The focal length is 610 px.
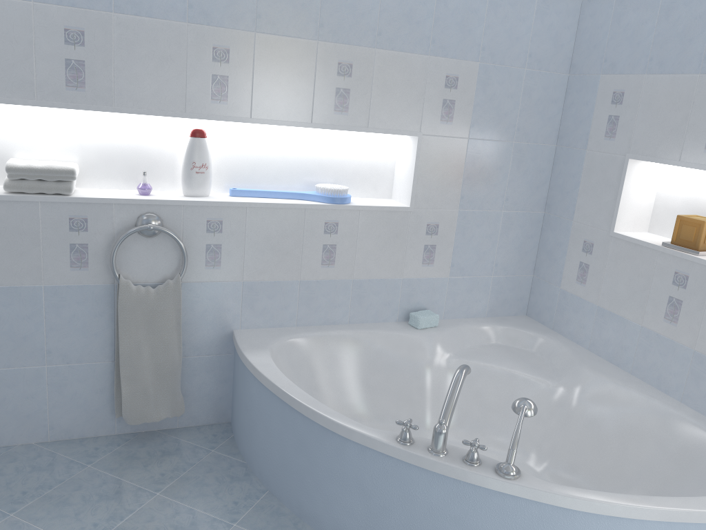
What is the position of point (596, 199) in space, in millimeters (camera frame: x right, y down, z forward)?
(1098, -294, 2761)

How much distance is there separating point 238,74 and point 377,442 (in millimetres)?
1463

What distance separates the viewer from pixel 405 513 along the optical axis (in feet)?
6.26

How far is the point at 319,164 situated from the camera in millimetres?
2783

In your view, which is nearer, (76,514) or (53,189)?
(76,514)

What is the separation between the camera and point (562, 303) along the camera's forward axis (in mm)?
2969

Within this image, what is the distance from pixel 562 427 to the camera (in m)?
2.54

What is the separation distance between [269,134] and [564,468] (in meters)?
1.87

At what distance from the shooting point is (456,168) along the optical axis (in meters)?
2.83

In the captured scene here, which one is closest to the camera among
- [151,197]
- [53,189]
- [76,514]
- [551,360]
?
[76,514]

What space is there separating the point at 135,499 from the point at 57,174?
1.21 meters

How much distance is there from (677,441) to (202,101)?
219cm

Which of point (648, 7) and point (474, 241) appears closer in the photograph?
point (648, 7)

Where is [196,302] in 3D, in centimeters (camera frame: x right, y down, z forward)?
(-65, 16, 255)

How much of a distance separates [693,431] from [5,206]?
2.62m

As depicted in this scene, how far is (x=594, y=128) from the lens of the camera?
9.07 ft

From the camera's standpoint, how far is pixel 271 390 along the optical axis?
2.22 meters

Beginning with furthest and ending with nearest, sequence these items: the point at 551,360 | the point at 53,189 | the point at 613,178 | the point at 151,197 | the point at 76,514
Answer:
the point at 551,360 → the point at 613,178 → the point at 151,197 → the point at 53,189 → the point at 76,514

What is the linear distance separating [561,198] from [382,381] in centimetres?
124

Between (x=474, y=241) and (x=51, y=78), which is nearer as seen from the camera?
(x=51, y=78)

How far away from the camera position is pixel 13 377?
2.37 m

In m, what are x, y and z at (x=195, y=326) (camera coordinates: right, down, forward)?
(-0.66, 0.26, 2.58)

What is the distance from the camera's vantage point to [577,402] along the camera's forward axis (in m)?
2.53
